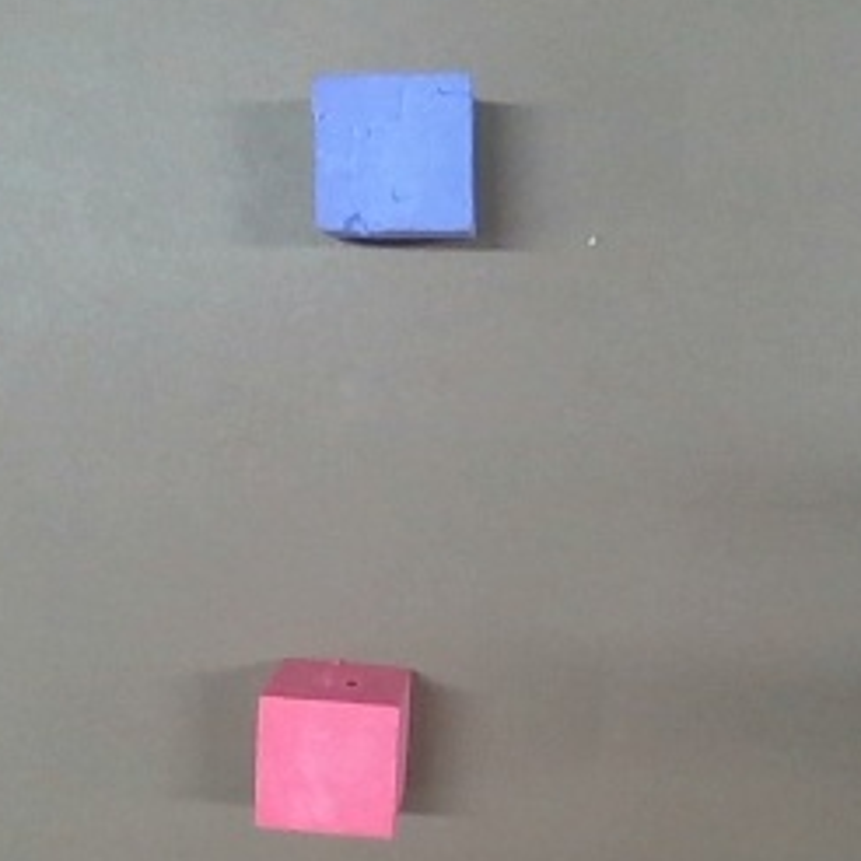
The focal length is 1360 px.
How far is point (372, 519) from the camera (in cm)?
60.8
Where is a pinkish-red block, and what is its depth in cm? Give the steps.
Pixel: (330, 715)
Edge pixels: (324, 830), (339, 663)
Span in pixels = √((339 - 324)² + (830 - 663)²) = 168 px
Real span ≈ 7.3 cm
Depth = focal length · real span / span in pixels = 1360 · 7.3 / 168 = 59.1 cm
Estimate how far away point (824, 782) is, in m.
0.623
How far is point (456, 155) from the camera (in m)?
0.523
